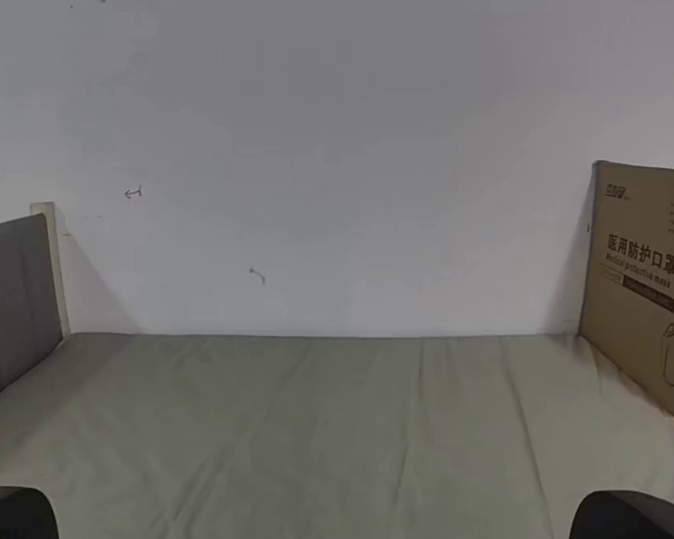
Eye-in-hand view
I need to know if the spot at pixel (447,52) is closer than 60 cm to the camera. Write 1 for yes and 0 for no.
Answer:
0
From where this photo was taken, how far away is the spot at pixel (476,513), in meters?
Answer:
It's roughly 0.562 m from the lens.
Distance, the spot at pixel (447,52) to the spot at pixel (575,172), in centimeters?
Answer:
47.3 cm or so.
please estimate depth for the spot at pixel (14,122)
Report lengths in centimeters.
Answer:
It's roughly 105.6 cm from the lens.
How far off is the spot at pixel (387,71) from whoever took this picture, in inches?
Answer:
The depth is 42.1 in.
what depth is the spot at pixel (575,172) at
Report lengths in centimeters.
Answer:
113.8 cm.
